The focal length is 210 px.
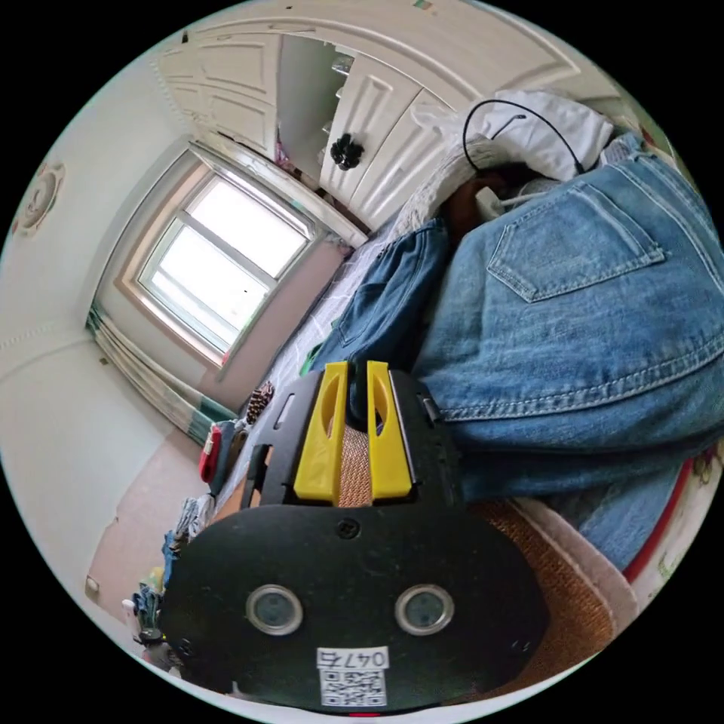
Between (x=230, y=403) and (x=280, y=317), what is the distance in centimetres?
113.2

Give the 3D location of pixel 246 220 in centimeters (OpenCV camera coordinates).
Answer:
(-130.5, -161.4, 178.0)

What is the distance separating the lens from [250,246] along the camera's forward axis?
1.921 m

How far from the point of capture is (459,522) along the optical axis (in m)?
0.045

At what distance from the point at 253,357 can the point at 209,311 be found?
0.826 metres

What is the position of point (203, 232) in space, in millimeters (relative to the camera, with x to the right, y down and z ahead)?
(-1793, -1497, 1650)

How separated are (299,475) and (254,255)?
259.7cm

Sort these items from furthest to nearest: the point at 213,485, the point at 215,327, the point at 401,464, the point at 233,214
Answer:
the point at 215,327 → the point at 233,214 → the point at 213,485 → the point at 401,464

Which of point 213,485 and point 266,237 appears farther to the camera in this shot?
point 266,237

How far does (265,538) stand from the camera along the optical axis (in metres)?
0.041

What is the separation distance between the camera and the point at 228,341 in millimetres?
2219

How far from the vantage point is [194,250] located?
170.8cm

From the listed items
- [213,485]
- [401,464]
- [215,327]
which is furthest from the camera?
[215,327]

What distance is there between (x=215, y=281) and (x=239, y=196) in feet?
3.294

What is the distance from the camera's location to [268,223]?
6.151 feet

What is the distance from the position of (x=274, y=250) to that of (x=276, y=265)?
176 mm

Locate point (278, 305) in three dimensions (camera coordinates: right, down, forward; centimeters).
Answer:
(-88.2, -64.2, 200.3)

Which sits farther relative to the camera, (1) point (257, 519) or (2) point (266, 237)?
(2) point (266, 237)

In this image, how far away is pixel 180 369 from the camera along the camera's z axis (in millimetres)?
1857

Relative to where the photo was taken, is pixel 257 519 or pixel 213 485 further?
pixel 213 485

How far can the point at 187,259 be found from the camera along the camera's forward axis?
1.719 meters

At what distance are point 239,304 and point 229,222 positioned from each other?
960 millimetres

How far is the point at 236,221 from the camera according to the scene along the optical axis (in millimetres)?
1748
